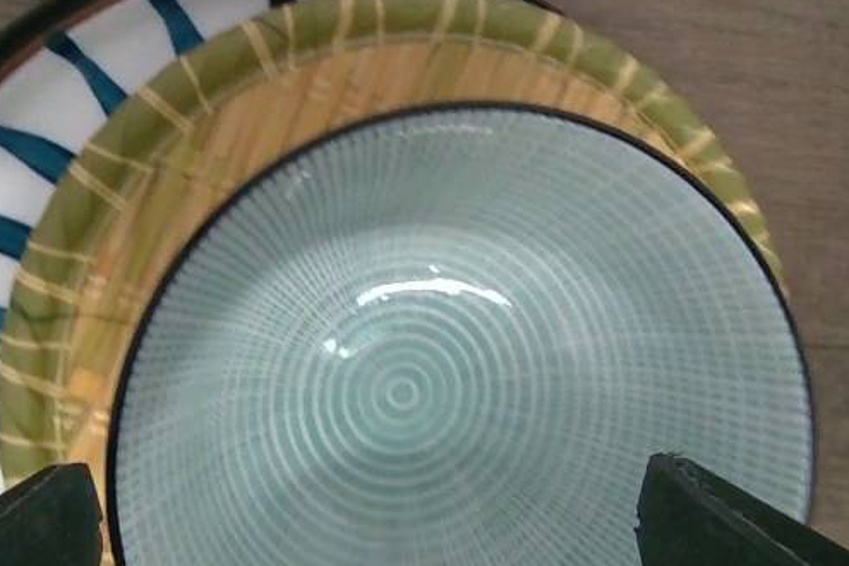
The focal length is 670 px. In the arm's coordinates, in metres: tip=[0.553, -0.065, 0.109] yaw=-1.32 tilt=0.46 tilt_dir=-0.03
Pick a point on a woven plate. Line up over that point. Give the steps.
Woven plate: pixel (318, 66)
Going straight down, the gripper lands at: (340, 426)
Error right in the picture ≈ -0.003 m
Error up in the picture ≈ 0.076 m
Picture right, in the arm's axes = (cos(yaw), sin(yaw)) = (cos(-1.32), sin(-1.32)) = (0.248, -0.969)
Picture up, in the arm's axes = (-sin(yaw), cos(yaw)) = (0.969, 0.248)
Move = error right × picture right + error up × picture up = -0.003 × (0.248, -0.969) + 0.076 × (0.969, 0.248) = (0.073, 0.022) m
Goal = tip + move = (0.553, -0.065) + (0.073, 0.022) = (0.626, -0.043) m
Length of the move = √(0.073² + 0.022²) = 0.076 m
Already lined up (within 0.02 m)? 0.076 ≥ 0.02, so no
